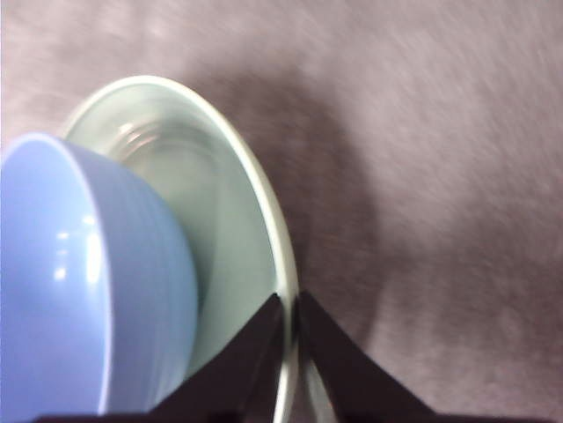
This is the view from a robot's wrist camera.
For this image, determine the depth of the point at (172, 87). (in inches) roughly 6.4 inches
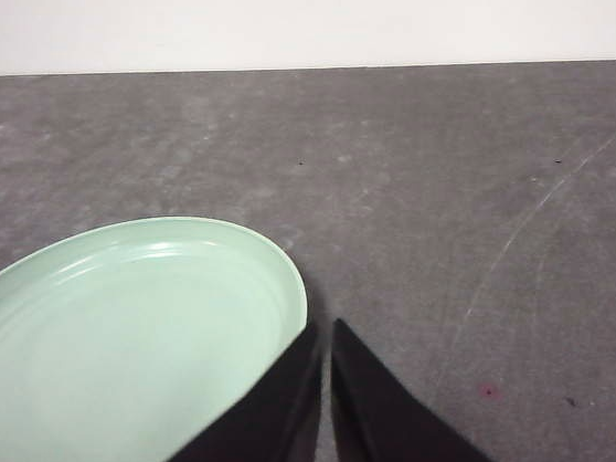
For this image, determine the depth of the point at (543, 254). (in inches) roughly 12.9 inches
